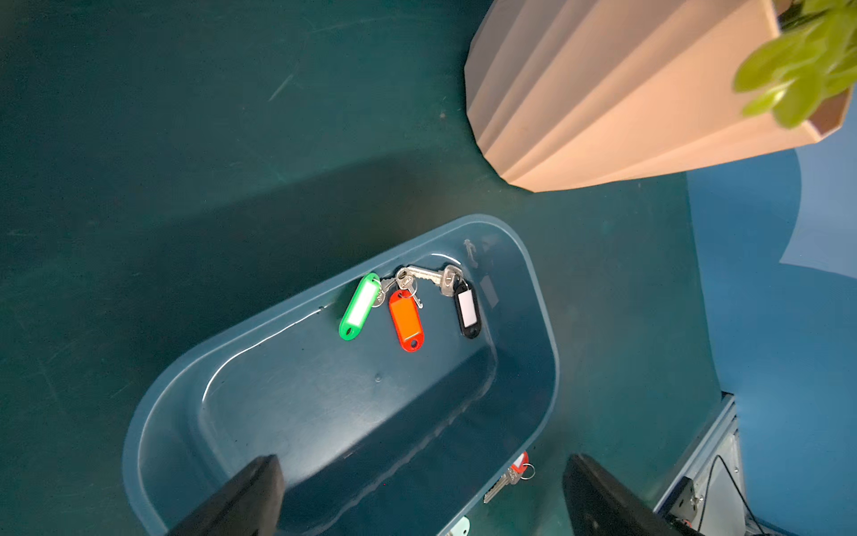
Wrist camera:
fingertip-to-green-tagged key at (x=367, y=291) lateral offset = left 3.8 cm
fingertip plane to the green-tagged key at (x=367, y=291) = 11.9 cm
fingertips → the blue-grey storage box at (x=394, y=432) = 15.6 cm
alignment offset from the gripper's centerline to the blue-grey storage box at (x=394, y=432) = left 2.3 cm; down 11.7 cm
